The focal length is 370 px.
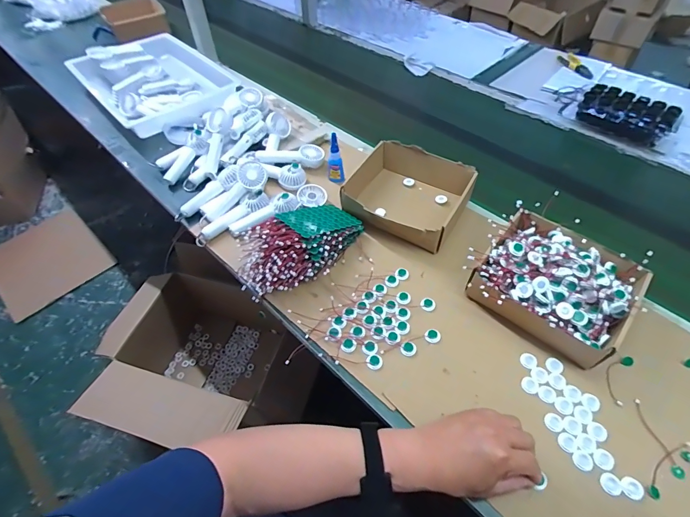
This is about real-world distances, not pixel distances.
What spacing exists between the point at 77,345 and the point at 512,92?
1673 millimetres

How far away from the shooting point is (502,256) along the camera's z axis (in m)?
0.572

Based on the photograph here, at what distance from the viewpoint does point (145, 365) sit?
3.848 feet

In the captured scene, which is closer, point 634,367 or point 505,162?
point 634,367

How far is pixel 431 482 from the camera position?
415mm

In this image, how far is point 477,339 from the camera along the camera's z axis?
56.3cm

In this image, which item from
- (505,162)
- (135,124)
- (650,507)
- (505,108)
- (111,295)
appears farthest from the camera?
(111,295)

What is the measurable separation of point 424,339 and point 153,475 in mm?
383

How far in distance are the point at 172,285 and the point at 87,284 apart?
1.878ft

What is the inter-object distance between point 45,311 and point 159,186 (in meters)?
1.038

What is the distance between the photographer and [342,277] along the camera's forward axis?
2.047ft

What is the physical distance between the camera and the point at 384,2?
4.448 feet

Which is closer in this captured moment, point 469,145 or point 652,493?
point 652,493

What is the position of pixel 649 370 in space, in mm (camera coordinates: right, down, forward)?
(438, 161, 525)

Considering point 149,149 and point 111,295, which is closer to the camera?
point 149,149

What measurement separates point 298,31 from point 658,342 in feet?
4.765

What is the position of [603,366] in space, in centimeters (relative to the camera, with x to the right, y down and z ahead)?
(37.8, 15.7, 53.3)

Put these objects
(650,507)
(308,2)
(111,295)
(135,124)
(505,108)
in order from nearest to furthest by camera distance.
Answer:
(650,507) < (135,124) < (505,108) < (308,2) < (111,295)

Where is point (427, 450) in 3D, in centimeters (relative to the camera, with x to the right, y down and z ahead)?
(9.7, 22.7, 43.0)

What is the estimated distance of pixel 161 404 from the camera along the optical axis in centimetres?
96.4

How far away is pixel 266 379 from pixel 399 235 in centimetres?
59.3

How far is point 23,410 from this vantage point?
3.939ft

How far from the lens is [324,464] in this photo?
1.353ft
